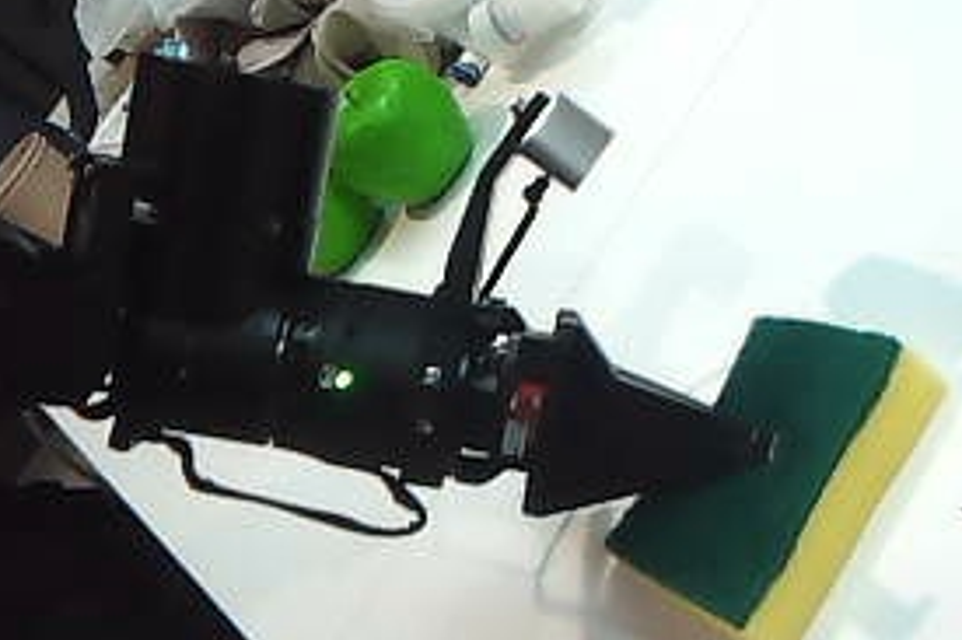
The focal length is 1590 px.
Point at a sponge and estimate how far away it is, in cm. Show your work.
Position in the image: (753, 543)
Endpoints: (693, 604), (877, 336)
Size in the image = √((877 − 693)² + (604 − 336)²) = 325 px
Actual size ≈ 10.1 cm
Distance from the camera = focal length × actual size ÷ size in the image = 1590 × 10.1 ÷ 325 = 49.4 cm
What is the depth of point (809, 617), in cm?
48.1
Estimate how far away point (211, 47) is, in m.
1.046
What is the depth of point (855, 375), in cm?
49.2
